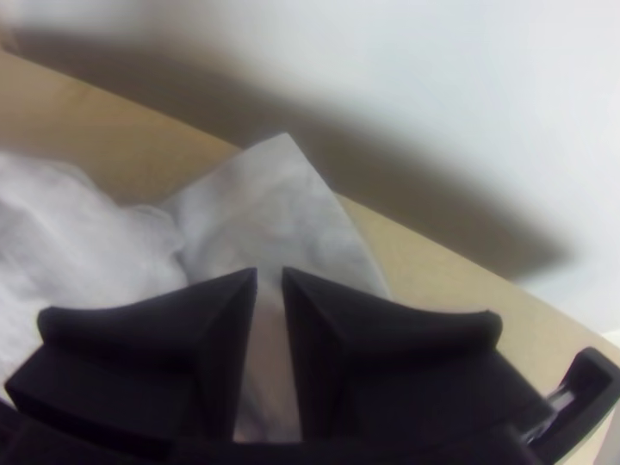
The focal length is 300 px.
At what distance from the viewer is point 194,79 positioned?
28.6cm

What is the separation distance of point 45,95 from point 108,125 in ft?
0.322

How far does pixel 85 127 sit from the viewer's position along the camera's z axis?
148mm

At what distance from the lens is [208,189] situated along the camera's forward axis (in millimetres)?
129

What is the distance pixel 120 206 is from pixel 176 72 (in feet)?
0.762

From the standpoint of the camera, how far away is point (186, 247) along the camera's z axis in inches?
4.73

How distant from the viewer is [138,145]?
149 millimetres

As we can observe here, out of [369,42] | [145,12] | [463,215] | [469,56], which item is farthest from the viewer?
[463,215]

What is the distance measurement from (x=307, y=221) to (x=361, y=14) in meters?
0.148

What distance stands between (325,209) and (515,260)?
34.4cm

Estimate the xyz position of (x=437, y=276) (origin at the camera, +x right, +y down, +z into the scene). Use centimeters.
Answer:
(6.9, 2.5, 14.9)

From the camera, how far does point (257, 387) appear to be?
120mm

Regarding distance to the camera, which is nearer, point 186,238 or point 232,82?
point 186,238

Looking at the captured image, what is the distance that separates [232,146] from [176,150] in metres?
0.033

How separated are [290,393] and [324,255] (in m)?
0.066

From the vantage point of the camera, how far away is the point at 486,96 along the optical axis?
0.172m

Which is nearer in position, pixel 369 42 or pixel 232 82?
pixel 369 42

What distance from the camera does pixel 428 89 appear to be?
0.193 meters

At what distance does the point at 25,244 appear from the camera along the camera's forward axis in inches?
3.61

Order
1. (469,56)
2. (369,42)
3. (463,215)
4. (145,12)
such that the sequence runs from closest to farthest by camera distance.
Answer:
(469,56), (369,42), (145,12), (463,215)

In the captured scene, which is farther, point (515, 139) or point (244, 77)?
point (244, 77)

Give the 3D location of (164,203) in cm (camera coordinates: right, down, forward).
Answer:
(-7.3, -1.3, 13.5)

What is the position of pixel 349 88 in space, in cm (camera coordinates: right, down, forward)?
(3.6, -11.9, 22.6)
